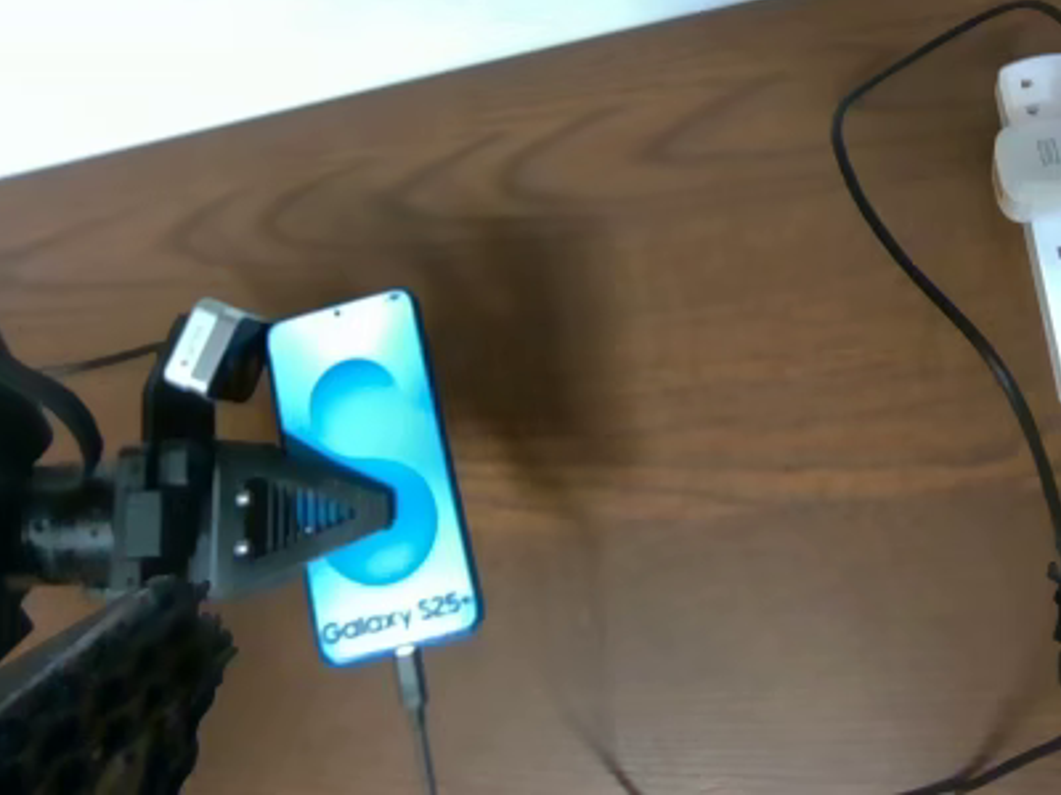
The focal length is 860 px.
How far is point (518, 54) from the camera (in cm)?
65.4
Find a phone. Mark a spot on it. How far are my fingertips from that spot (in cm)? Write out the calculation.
Where the fingertips would meet: pixel (605, 629), depth ≈ 9.5 cm
Phone: pixel (393, 586), depth ≈ 37.4 cm
Forward = object depth − fingertip depth = 37.4 − 9.5 = 27.9 cm
Right of the fingertips ≈ -9.2 cm
Down from the fingertips ≈ 8.4 cm
Distance = √(forward² + right² + down²) = √(27.9² + (-9.2)² + 8.4²) = 30.6 cm
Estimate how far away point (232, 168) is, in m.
0.703
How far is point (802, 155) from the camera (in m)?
0.557
